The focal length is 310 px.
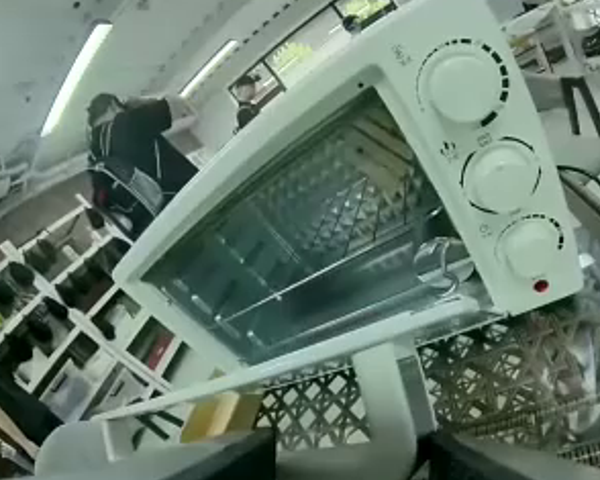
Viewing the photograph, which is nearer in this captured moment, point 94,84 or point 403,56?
point 403,56

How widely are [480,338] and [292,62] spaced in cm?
528.6

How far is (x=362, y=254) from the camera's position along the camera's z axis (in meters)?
0.501

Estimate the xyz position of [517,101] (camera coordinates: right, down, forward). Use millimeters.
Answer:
(123, -86, 149)

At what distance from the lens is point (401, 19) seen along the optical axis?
0.487 feet

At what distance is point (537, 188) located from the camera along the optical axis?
168mm

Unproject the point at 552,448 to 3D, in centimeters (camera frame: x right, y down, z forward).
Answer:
(17.4, 14.4, 14.1)

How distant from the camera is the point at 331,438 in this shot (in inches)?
11.98

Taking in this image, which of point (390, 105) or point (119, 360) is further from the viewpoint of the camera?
point (119, 360)

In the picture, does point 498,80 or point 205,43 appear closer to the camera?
point 498,80

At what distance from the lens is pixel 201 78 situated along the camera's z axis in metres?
4.261

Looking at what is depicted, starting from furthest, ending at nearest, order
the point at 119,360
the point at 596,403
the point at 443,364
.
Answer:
1. the point at 119,360
2. the point at 443,364
3. the point at 596,403

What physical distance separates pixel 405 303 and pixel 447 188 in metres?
0.184

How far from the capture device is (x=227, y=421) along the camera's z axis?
1.204ft

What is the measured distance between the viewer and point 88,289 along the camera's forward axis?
2.750 m

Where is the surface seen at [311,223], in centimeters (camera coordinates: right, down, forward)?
(1.9, -2.8, 53.3)

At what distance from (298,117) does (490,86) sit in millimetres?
116

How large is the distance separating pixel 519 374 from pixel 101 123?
1.964 meters

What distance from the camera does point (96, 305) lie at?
2.706 meters

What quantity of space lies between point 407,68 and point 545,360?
0.258 metres

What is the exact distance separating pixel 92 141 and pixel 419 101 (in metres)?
1.855

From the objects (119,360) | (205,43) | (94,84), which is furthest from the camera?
(205,43)

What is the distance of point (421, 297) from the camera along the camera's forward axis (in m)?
0.330
